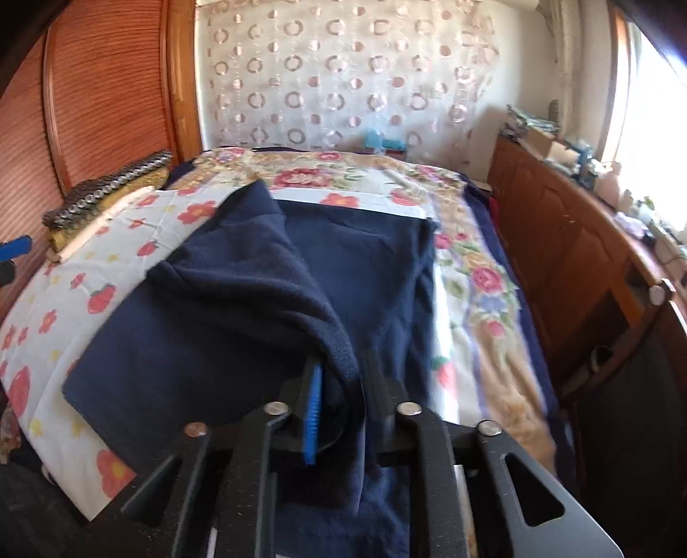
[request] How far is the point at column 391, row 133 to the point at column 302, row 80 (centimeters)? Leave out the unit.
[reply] 76.7
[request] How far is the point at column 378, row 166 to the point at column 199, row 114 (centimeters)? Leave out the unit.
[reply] 171.5
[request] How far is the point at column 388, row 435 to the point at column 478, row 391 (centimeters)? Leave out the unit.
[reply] 46.0
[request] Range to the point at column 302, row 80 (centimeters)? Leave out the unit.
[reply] 143.8
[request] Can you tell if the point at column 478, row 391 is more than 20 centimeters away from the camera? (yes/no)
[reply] Yes
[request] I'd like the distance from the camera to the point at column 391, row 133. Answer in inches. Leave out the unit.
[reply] 65.5
